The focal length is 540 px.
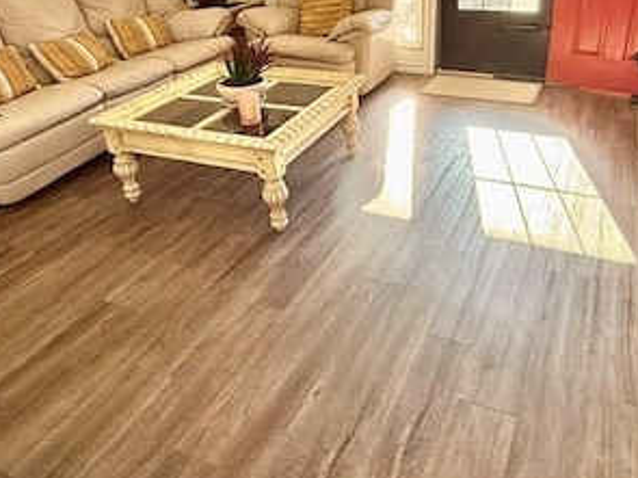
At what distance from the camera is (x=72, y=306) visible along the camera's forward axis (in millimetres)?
2102

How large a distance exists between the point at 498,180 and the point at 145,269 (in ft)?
5.49

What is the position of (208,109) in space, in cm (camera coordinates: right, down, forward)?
(-51, -65, 260)

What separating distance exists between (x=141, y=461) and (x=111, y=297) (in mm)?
749

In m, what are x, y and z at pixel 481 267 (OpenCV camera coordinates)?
(0.65, 0.09, 2.08)

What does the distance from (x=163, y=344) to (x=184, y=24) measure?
2.72m

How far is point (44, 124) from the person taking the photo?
270 centimetres

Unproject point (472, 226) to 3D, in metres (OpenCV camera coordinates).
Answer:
(0.69, -0.07, 2.31)

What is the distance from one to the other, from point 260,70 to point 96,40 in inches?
61.8

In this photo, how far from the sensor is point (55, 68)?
311cm

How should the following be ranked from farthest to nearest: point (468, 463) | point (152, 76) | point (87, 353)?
1. point (152, 76)
2. point (87, 353)
3. point (468, 463)

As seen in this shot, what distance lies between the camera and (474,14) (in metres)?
3.82

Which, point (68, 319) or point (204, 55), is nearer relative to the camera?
point (68, 319)

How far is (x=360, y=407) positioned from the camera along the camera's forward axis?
1.61 meters

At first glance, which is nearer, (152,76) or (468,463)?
(468,463)

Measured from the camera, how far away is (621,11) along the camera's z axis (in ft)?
10.6

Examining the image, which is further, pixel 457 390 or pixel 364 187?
pixel 364 187

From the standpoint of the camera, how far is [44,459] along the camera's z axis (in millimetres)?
1583

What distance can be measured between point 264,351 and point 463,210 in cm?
113

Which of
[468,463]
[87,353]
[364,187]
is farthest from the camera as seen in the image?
[364,187]

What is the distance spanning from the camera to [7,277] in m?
2.28

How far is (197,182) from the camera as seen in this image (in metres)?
2.87

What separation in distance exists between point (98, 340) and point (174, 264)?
1.42 feet
